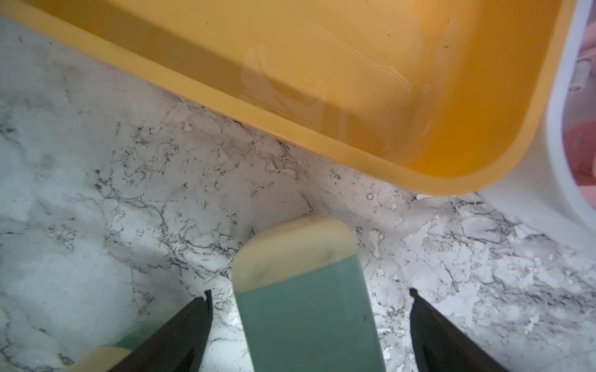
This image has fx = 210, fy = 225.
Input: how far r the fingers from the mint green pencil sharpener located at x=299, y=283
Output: About 2.6 centimetres.
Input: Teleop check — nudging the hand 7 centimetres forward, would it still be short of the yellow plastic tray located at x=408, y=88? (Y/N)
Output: Y
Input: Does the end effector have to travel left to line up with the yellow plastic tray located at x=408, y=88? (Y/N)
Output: N
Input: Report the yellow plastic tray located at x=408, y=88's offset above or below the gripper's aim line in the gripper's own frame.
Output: Up: 8.1 centimetres.
